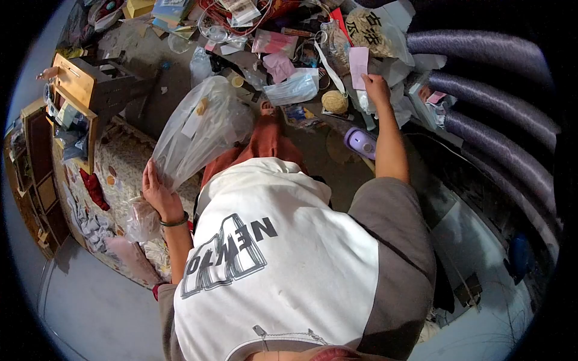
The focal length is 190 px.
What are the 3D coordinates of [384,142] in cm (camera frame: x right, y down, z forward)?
(22.8, -8.3, 38.7)

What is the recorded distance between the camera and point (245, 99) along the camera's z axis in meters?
1.146

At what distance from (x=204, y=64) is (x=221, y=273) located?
3.883ft

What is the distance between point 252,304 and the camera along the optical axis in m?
0.153

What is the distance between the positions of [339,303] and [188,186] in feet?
3.515

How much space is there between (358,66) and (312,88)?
0.179 metres

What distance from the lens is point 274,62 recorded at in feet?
1.716

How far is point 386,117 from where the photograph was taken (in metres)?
0.389

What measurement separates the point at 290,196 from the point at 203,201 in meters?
0.210

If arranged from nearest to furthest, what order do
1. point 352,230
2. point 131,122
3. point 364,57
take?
point 352,230, point 364,57, point 131,122

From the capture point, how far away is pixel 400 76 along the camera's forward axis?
18.33 inches

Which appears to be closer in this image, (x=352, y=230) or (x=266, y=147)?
(x=352, y=230)

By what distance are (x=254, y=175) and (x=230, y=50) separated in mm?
453

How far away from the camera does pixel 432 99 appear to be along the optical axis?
42.3 centimetres

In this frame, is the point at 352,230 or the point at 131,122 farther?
the point at 131,122

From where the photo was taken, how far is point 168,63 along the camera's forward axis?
0.925m

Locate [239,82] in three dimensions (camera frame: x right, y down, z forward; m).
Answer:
(-0.302, -0.607, 1.035)

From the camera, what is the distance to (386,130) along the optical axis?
0.387 meters

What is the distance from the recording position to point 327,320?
5.29 inches

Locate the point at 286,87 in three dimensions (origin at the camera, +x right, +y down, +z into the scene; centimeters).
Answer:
(-0.1, -30.6, 57.8)

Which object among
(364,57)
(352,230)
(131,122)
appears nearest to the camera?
(352,230)

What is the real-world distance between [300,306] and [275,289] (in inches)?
1.17
